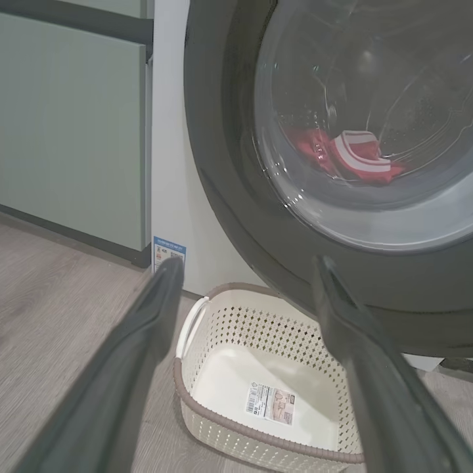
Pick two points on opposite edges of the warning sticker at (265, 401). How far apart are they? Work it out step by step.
True size ≈ 8.5 cm
Endpoints: (247, 397), (293, 409)
Size in the image = sqrt((293 - 247)^2 + (409 - 397)^2) = 48 px
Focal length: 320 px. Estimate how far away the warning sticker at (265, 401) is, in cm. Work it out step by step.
Depth = focal length * true size / size in the image = 320 * 8.5 / 48 = 56.7 cm
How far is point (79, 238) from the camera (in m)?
0.772
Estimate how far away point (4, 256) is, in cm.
74.0
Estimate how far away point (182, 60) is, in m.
0.437
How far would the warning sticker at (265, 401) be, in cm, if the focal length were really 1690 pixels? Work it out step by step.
Depth = focal length * true size / size in the image = 1690 * 8.5 / 48 = 299.3 cm
